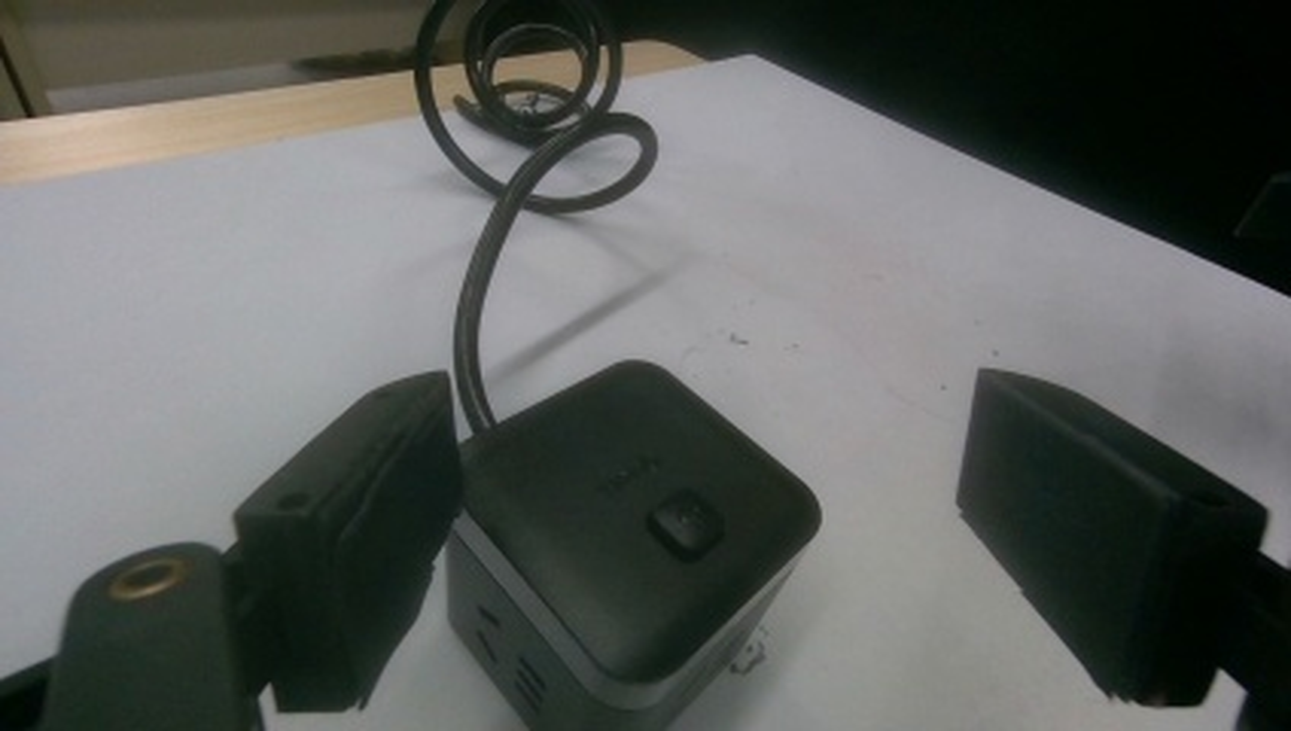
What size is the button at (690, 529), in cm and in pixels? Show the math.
Real size ≈ 1.2 cm
Edges: (666, 499), (706, 549)
Size in the image = √((706 − 666)² + (549 − 499)²) = 64 px
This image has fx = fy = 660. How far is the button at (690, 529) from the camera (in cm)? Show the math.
Depth = focal length × real size ÷ size in the image = 660 × 1.2 ÷ 64 = 12.4 cm
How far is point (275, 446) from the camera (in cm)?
18.8
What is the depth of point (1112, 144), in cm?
53.3
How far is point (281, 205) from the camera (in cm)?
27.1
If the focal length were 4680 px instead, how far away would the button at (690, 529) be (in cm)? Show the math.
Depth = focal length × real size ÷ size in the image = 4680 × 1.2 ÷ 64 = 87.8 cm
